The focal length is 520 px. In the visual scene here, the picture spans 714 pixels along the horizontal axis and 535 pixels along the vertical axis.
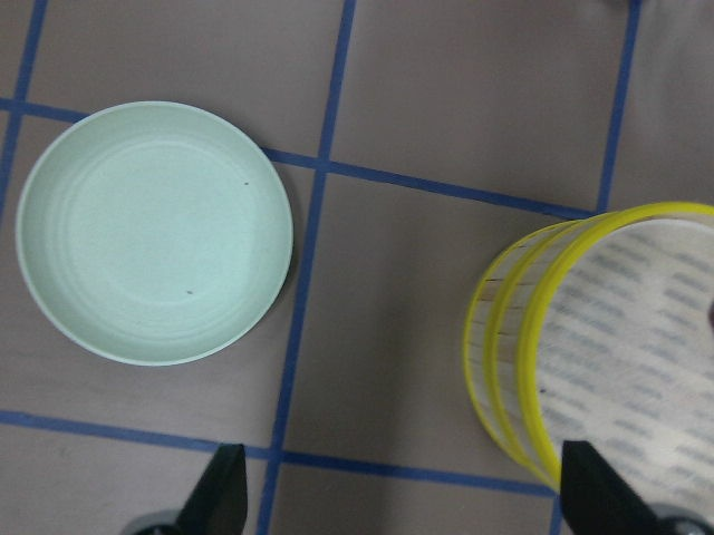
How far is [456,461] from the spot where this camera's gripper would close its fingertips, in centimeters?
29.8

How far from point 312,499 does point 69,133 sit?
13.39 inches

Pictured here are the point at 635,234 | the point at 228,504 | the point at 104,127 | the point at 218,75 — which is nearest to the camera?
the point at 228,504

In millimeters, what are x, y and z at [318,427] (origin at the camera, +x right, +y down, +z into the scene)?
(-35, 131, 418)

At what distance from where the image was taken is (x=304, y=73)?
1.409ft

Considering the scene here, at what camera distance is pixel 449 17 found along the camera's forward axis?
44.6cm

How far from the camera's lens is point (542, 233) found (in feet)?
1.349

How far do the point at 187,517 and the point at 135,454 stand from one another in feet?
1.093

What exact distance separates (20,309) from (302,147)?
0.253m

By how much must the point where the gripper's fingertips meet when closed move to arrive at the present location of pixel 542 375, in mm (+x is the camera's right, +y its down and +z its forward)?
(112, 16, 192)

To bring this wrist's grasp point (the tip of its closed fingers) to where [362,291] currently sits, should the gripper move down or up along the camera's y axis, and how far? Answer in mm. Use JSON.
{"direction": "up", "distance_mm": 38}

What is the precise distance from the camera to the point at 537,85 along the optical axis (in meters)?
0.452

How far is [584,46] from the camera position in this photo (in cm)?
45.9

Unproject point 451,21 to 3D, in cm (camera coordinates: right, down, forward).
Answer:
(7.7, -21.2, 44.6)

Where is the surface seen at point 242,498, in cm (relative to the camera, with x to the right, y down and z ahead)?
(-3.3, 6.5, 14.3)

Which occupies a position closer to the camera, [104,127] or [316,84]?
[104,127]

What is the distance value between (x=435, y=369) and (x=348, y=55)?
10.80 inches

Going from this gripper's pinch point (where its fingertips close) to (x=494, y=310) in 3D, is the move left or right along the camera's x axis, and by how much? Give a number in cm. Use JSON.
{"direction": "right", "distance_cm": 8.3}

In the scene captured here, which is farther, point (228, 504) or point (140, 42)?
point (140, 42)

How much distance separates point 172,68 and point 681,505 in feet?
1.646

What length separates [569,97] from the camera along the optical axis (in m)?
0.455

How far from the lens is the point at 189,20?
421 mm

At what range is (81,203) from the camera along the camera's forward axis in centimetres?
40.2

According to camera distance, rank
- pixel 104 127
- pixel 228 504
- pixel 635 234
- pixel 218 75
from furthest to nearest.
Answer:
1. pixel 218 75
2. pixel 104 127
3. pixel 635 234
4. pixel 228 504

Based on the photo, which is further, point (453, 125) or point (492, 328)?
point (453, 125)

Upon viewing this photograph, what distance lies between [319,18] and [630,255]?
1.015 feet

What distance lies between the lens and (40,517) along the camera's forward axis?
0.391m
